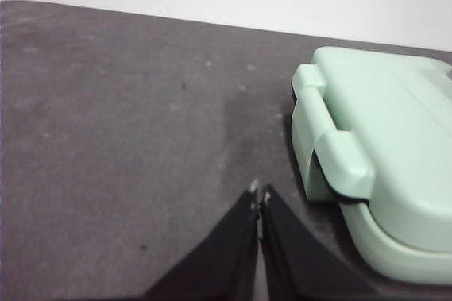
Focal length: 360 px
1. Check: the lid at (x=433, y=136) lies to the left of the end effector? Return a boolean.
false
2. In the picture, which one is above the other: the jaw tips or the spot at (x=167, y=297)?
the jaw tips
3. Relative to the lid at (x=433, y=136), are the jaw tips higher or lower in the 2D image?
lower
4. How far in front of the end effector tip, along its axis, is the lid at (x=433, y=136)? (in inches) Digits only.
5.2
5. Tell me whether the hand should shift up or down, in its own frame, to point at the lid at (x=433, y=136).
down
